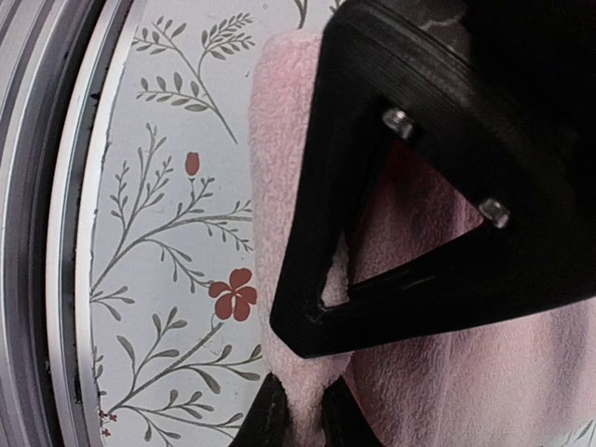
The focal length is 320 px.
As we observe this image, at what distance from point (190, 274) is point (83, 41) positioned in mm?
134

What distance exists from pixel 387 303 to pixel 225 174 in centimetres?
7.2

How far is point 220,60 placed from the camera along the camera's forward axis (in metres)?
0.110

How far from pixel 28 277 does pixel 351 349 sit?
0.478 ft

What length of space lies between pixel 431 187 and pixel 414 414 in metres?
0.086

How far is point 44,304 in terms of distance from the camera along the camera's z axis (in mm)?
115

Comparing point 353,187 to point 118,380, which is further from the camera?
point 118,380

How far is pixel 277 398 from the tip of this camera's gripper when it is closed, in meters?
0.021

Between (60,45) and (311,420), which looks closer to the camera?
(311,420)

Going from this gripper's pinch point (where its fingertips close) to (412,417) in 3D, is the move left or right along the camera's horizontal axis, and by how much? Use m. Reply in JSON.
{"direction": "right", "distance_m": 0.041}

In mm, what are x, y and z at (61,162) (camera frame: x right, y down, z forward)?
(-110, -27, 117)

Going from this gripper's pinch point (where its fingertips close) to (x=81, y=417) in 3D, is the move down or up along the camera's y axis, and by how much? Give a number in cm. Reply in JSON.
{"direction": "down", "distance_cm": 5.0}

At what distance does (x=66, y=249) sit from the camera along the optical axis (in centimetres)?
11.9

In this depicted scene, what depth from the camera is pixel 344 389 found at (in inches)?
3.00

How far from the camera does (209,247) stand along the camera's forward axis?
0.352 ft

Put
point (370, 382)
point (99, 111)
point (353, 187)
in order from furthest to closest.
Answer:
point (99, 111) > point (370, 382) > point (353, 187)

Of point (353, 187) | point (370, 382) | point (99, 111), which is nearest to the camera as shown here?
point (353, 187)

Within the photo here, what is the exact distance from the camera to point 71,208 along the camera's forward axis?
120 mm

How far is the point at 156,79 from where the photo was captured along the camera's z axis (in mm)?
107

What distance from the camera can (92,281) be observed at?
101mm

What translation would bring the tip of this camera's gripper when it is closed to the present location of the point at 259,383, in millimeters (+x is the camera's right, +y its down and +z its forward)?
(-16, 8, 14)

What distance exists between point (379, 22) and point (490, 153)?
2.5 centimetres

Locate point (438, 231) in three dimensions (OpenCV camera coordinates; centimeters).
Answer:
(4.9, 0.4, 10.6)

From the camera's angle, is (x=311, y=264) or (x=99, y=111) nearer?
(x=311, y=264)

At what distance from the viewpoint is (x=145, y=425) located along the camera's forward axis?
101 millimetres

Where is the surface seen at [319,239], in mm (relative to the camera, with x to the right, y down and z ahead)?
(4, 4, 66)

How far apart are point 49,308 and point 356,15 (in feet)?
0.535
